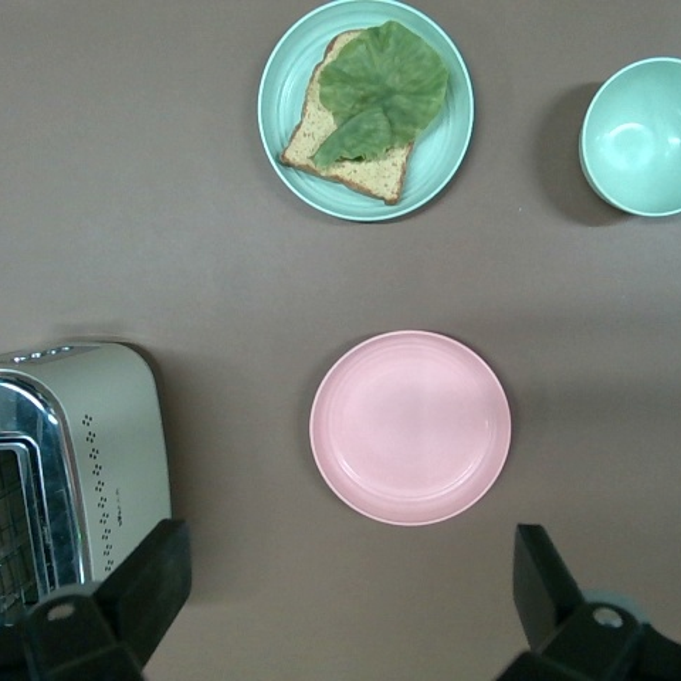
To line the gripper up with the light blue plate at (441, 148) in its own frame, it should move 6.1 cm right and 21.7 cm up.
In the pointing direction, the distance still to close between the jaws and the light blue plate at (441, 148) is 37.1 cm.
